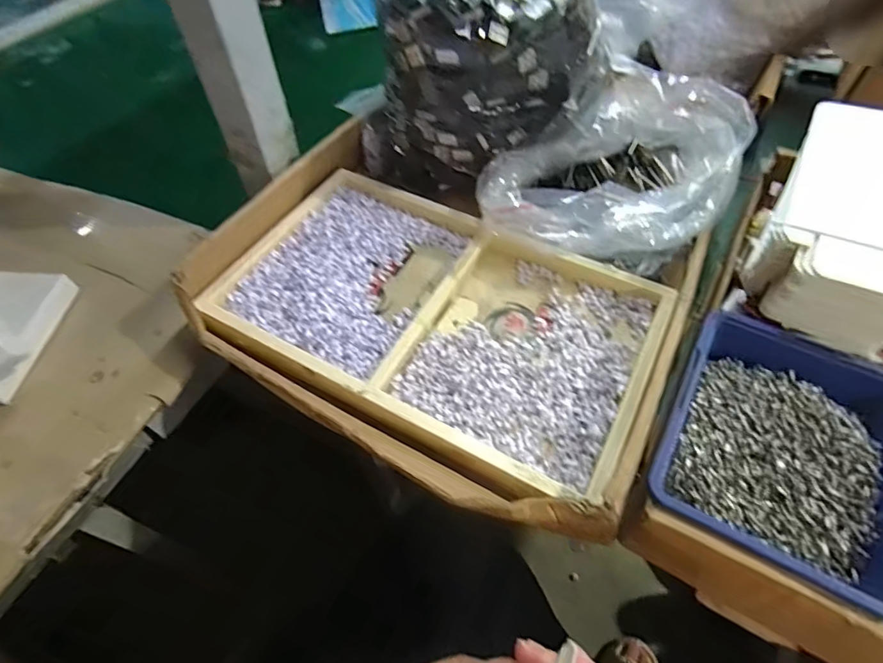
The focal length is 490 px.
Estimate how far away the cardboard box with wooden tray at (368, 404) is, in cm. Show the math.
Edge pixels: (174, 270), (654, 425)
True size ≈ 38.7 cm
Size in the image = √((654 − 174)² + (425 − 270)²) = 504 px
Distance from the camera = focal length × true size ÷ size in the image = 490 × 38.7 ÷ 504 = 37.6 cm
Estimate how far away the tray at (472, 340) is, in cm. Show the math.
Edge pixels: (193, 292), (622, 447)
True size ≈ 35.7 cm
Size in the image = √((622 − 193)² + (447 − 292)²) = 456 px
Distance from the camera = focal length × true size ÷ size in the image = 490 × 35.7 ÷ 456 = 38.4 cm
